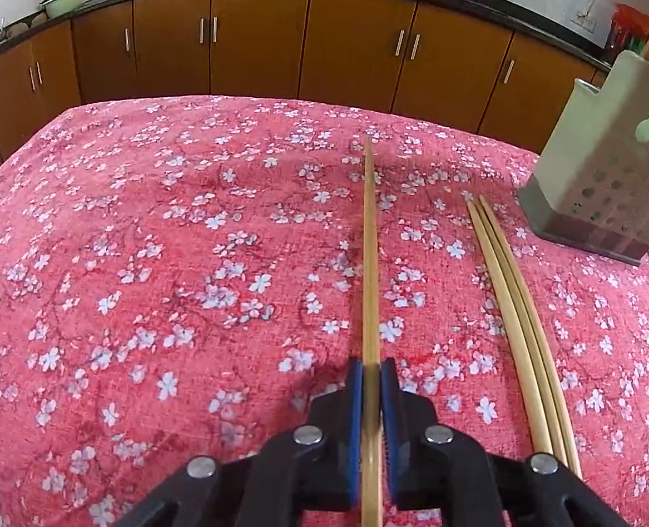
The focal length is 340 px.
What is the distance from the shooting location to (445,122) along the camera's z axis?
126.9cm

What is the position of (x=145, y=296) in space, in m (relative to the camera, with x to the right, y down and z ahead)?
(-0.081, 0.013, 0.139)

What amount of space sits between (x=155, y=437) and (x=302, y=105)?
27.4 centimetres

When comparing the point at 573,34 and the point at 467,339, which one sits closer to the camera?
the point at 467,339

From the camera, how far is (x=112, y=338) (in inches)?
4.86

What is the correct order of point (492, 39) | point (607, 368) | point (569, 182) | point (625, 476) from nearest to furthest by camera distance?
point (625, 476)
point (607, 368)
point (569, 182)
point (492, 39)

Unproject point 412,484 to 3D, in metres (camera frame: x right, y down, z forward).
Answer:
(0.017, 0.046, 0.058)

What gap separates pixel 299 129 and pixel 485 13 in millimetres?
1194

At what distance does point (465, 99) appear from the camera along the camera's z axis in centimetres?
117.6

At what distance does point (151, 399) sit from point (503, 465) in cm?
11.7

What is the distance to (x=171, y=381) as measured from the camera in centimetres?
11.6

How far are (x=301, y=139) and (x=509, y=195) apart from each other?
0.523ft

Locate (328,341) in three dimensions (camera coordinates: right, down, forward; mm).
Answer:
(1, 31, 134)

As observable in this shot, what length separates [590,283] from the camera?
172mm

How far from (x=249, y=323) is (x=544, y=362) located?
133mm

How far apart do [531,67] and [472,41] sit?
0.873 ft

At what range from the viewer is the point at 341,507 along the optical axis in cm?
5.7

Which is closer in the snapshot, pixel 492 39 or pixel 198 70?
pixel 492 39

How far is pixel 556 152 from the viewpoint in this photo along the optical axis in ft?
0.600

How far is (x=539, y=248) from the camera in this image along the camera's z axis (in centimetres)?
18.9

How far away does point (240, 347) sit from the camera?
0.128 meters

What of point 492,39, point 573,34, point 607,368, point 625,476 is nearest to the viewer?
point 625,476

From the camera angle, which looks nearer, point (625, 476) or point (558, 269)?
point (625, 476)
